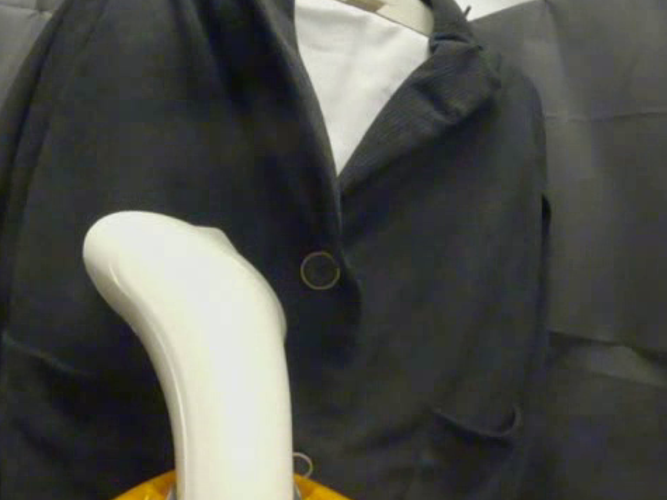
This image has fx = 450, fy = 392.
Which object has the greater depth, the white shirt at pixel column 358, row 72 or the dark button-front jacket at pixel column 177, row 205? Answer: The white shirt.
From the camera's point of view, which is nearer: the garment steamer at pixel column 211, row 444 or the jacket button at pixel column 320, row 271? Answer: The garment steamer.
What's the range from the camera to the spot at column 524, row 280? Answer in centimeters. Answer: Roughly 29.8 cm.
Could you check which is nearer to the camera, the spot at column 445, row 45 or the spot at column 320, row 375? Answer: The spot at column 320, row 375.
